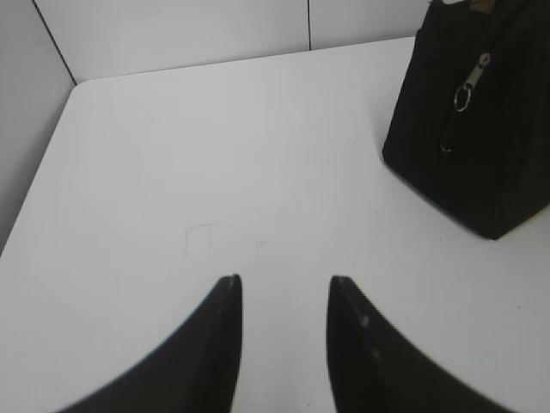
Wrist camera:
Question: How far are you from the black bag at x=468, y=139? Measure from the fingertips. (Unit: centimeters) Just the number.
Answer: 31.9

